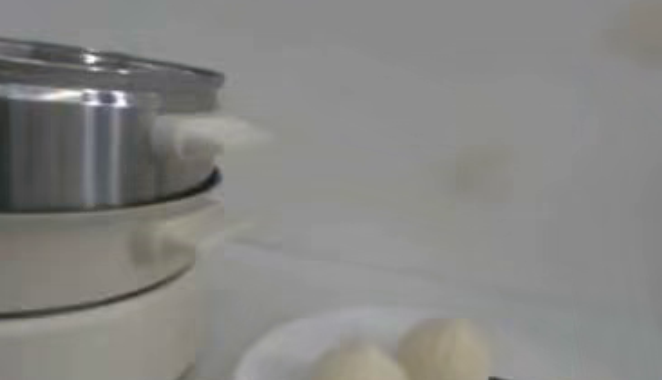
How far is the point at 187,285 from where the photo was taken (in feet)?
1.214

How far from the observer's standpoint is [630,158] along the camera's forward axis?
0.650m

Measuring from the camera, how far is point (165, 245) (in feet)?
1.113

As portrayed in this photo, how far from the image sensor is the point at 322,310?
0.595 m

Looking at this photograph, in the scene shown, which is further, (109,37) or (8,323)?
(109,37)

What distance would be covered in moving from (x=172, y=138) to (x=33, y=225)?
0.084 metres

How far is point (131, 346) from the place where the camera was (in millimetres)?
331

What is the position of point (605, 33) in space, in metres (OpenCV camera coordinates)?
(0.288, -0.163, 0.639)

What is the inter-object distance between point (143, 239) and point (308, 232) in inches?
16.28

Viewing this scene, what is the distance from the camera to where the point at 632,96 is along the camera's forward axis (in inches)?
25.25

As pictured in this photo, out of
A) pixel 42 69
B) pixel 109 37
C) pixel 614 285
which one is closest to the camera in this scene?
pixel 42 69

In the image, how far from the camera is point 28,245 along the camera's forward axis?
0.284 m

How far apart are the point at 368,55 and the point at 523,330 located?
35.0cm

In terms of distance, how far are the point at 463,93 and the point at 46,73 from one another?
48.6cm

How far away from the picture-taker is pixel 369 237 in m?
0.718

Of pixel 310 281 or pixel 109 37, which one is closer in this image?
pixel 310 281

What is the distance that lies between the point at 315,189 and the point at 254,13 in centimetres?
21.5

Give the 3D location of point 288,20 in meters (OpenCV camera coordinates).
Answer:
(-0.049, -0.193, 0.714)

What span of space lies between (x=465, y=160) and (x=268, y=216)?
0.807 feet

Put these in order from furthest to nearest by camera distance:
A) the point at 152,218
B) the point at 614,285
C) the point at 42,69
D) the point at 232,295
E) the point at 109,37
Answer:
the point at 109,37, the point at 614,285, the point at 232,295, the point at 152,218, the point at 42,69

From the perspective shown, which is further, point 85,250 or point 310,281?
point 310,281

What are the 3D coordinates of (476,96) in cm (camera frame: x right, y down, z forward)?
(16.3, -10.2, 67.6)

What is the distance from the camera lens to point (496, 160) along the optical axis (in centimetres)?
67.8
